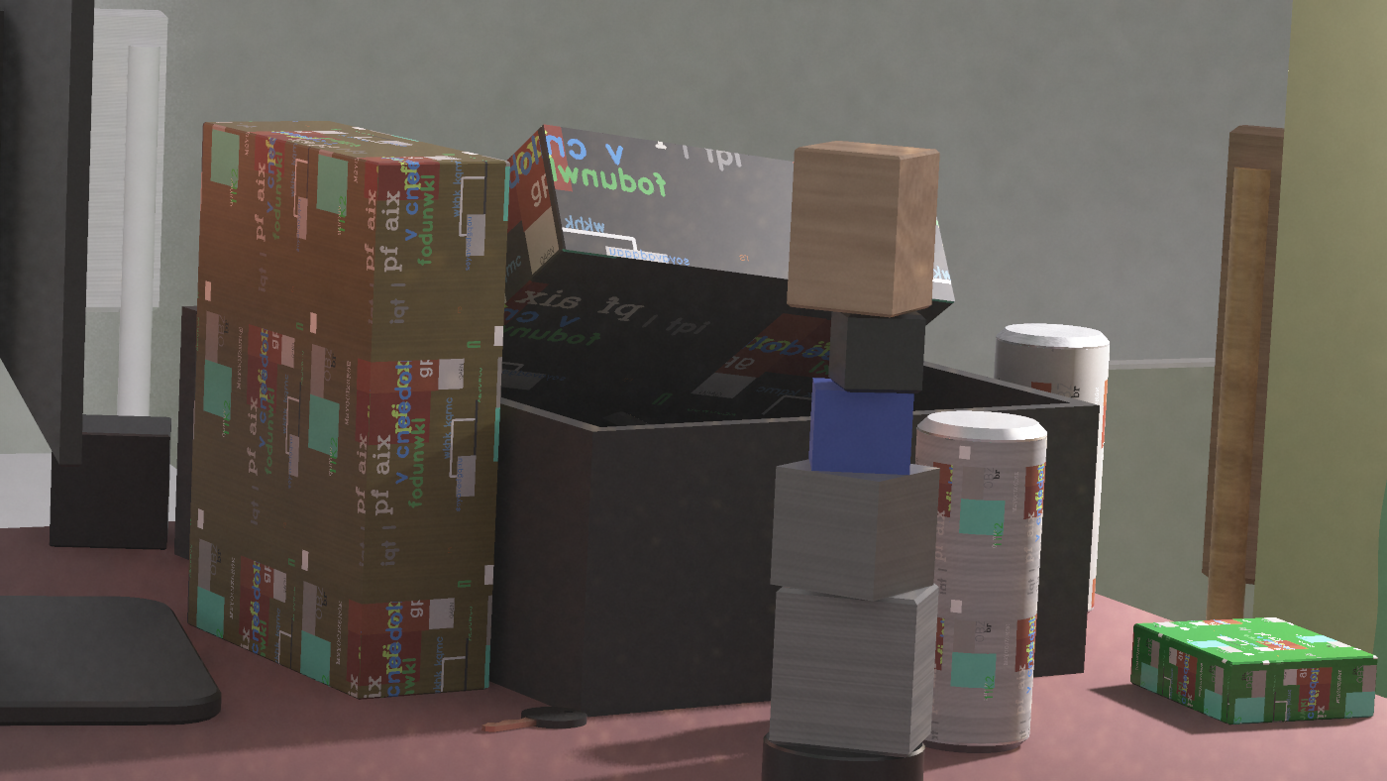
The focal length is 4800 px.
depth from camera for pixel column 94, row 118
The z-distance from the camera to pixel column 94, row 118 is 4.15 meters.
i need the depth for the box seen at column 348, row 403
The box seen at column 348, row 403 has a depth from the camera of 2.00 meters.
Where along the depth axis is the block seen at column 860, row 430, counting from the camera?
The distance from the camera to the block seen at column 860, row 430 is 1.63 meters.
